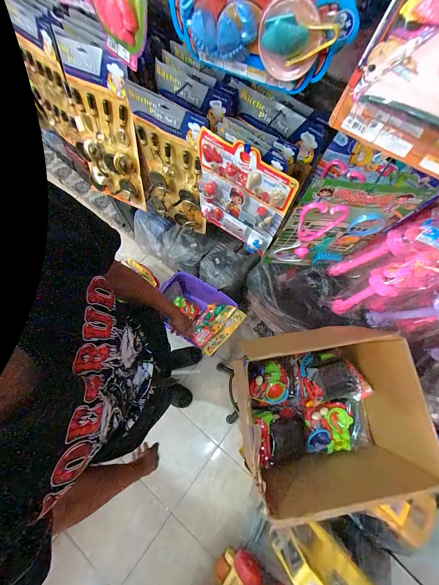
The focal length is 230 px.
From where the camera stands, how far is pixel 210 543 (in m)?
1.283

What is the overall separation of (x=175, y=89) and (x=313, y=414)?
1.136 m

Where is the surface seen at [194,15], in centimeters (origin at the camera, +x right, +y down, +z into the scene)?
(-3.8, -41.3, 34.9)

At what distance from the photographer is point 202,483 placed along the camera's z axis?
1450mm

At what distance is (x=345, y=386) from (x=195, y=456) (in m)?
1.079

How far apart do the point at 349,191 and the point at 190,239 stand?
35.19 inches

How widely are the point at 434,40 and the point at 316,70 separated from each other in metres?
0.157

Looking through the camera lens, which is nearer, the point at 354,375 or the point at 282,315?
the point at 354,375

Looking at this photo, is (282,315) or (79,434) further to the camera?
(282,315)

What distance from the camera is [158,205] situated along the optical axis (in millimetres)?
1025

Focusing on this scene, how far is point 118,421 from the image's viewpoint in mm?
369

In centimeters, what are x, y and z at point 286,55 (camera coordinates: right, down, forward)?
(9.8, -34.9, 34.4)

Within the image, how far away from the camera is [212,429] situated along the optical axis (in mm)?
1431

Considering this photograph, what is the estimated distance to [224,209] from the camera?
81.5 centimetres

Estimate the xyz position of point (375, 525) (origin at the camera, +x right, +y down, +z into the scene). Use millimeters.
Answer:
(708, 1059, 1065)

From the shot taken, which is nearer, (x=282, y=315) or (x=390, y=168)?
(x=390, y=168)

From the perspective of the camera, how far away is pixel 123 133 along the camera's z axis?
0.806 m

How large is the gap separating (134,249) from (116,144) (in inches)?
39.98

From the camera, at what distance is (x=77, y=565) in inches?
55.12

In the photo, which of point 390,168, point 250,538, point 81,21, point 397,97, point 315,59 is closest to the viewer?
point 397,97

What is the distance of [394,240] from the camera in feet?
2.051

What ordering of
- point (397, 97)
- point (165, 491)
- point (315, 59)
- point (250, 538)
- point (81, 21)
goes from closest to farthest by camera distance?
1. point (397, 97)
2. point (315, 59)
3. point (81, 21)
4. point (250, 538)
5. point (165, 491)

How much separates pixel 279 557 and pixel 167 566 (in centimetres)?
69.6
